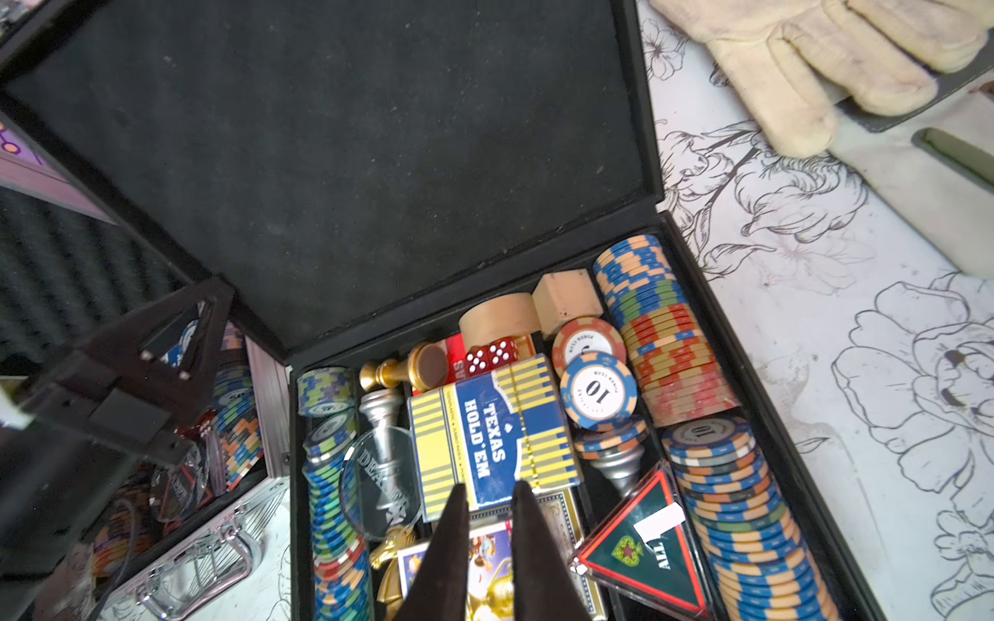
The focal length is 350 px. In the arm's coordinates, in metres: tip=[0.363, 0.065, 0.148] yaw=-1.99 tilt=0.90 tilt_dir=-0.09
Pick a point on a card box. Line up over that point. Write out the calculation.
Card box: at (495, 430)
Going straight down, the gripper lands at: (560, 478)
Offset right in the image ≈ -0.035 m
Offset up in the image ≈ 0.022 m
Image right, in the arm's axes = (cos(yaw), sin(yaw)) = (cos(-1.99), sin(-1.99)) = (-0.407, -0.913)
Image up, in the arm's axes = (-sin(yaw), cos(yaw)) = (0.913, -0.407)
Move = offset right · image right + offset up · image up = -0.035 · (-0.407, -0.913) + 0.022 · (0.913, -0.407) = (0.034, 0.023) m
Target = tip + move = (0.363, 0.065) + (0.034, 0.023) = (0.397, 0.088) m
Distance to move = √(0.034² + 0.023²) = 0.041 m
Already lined up (within 0.02 m)? 0.041 ≥ 0.02, so no
